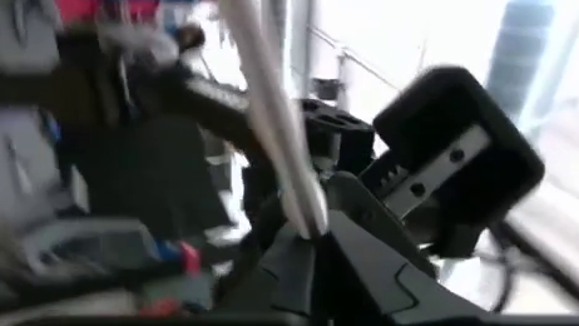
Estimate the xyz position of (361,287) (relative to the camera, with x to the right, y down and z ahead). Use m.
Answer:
(0.012, 0.020, 0.067)

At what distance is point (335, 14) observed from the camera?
13.204 feet

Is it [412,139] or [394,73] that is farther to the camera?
[394,73]

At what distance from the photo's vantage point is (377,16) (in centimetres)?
339.1

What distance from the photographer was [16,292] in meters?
0.612

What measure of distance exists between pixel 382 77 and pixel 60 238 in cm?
269.7

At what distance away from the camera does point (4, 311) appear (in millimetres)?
605

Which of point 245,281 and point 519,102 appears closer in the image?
point 245,281

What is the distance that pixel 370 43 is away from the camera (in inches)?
140.72

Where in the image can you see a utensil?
[253, 67]

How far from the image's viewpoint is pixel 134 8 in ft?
7.214

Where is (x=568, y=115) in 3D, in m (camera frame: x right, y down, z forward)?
(1.415, -0.239, 2.066)

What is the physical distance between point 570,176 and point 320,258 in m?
2.518

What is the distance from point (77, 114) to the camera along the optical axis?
442 millimetres

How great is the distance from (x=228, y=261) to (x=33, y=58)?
0.766 meters

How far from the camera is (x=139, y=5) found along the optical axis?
220.2cm

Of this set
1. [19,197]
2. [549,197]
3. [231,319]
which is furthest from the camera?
[549,197]

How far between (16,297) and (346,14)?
3725 millimetres
